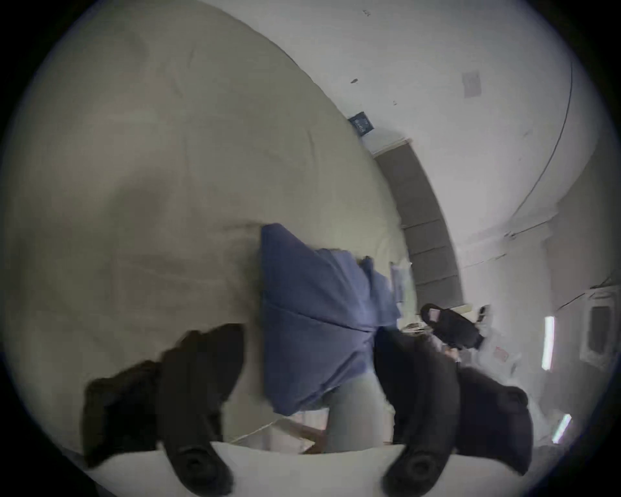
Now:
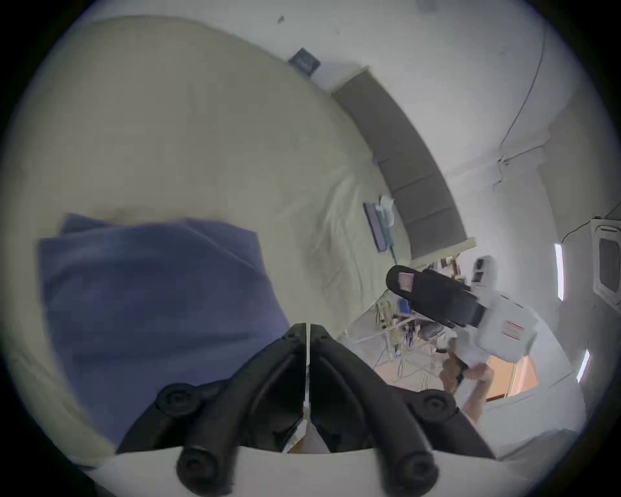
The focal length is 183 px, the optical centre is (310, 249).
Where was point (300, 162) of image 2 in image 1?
[362, 220]
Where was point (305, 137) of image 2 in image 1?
[364, 199]
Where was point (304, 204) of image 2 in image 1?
[363, 253]
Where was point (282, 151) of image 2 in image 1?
[354, 209]
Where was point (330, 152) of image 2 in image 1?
[375, 214]
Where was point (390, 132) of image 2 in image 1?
[418, 203]
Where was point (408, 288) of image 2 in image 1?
[435, 319]
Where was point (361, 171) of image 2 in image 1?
[391, 233]
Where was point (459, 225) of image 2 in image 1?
[459, 292]
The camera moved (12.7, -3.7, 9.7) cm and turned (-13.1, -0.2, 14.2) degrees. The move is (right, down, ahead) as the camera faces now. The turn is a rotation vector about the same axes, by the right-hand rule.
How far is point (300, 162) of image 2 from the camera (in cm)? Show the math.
In image 1: (362, 220)
Lens distortion: too large to triangulate
Depth: about 35.3 cm
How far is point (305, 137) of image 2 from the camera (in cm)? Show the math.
In image 1: (364, 199)
Lens distortion: too large to triangulate
Depth: about 40.6 cm
